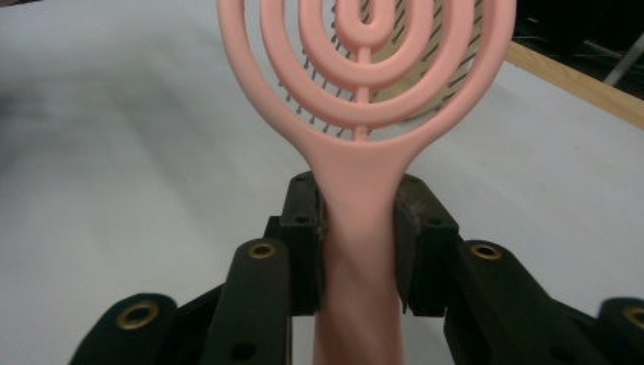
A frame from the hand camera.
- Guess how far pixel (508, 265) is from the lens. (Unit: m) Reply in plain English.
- The depth is 0.066m.
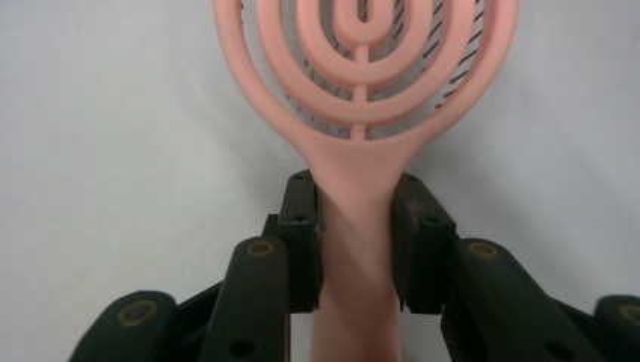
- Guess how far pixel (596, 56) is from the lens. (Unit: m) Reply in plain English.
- The depth is 0.131m.
